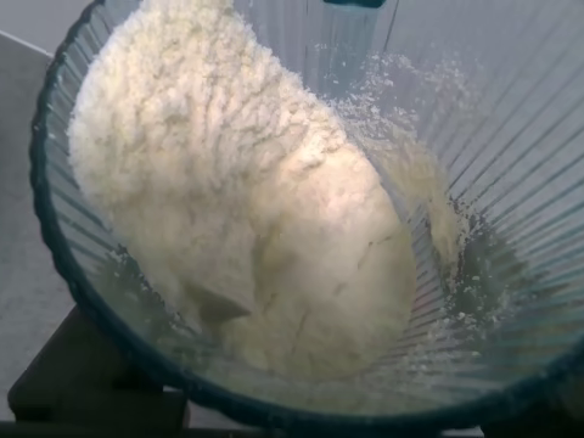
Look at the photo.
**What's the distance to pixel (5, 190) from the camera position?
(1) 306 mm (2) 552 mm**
1

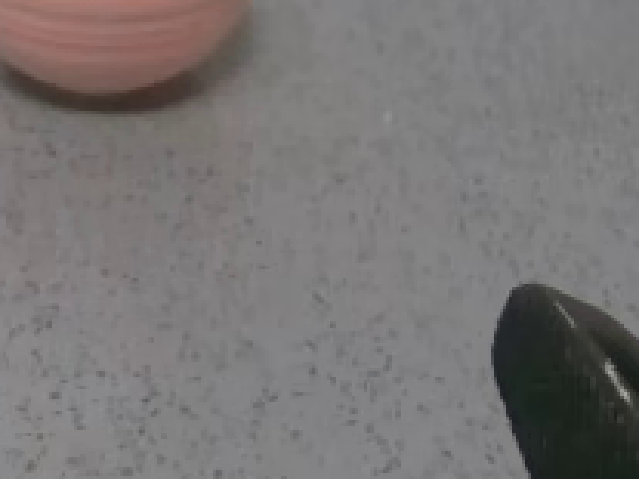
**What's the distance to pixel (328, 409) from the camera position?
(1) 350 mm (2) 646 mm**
1

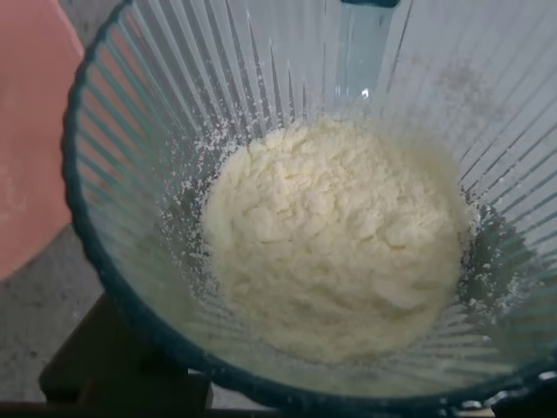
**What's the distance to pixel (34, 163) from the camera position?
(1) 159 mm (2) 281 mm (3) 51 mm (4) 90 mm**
1

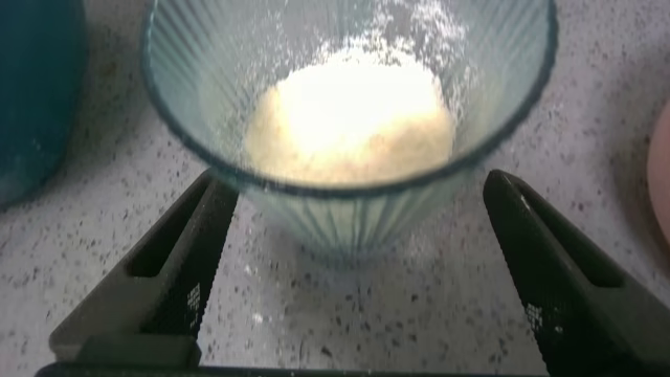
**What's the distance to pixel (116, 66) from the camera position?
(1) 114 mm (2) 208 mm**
2

